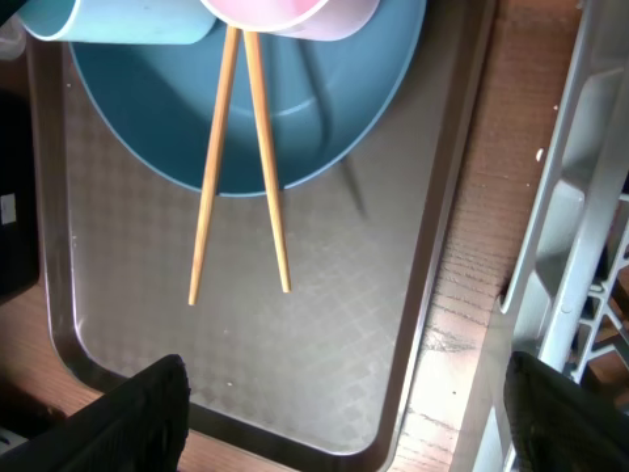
(1) Checking: how far is the spot at pixel x=206, y=425 from my camera right now?
Solution: 339 mm
(2) Checking: how far is the spot at pixel x=185, y=412 from my camera right now?
Solution: 99 mm
(3) Give the 3D distance separating the spot at pixel x=135, y=261 and the spot at pixel x=384, y=74.
Solution: 234 mm
(4) Roughly how much farther back than the spot at pixel x=146, y=95 is the spot at pixel x=26, y=241?
Solution: 91 mm
(5) Say how far the spot at pixel x=399, y=129 is from the spot at pixel x=26, y=241.
Solution: 314 mm
(6) Find the depth of the spot at pixel x=399, y=129.
Solution: 238 mm
(7) How far away does the spot at pixel x=384, y=74 sit from the point where this was shot?
Solution: 207 mm
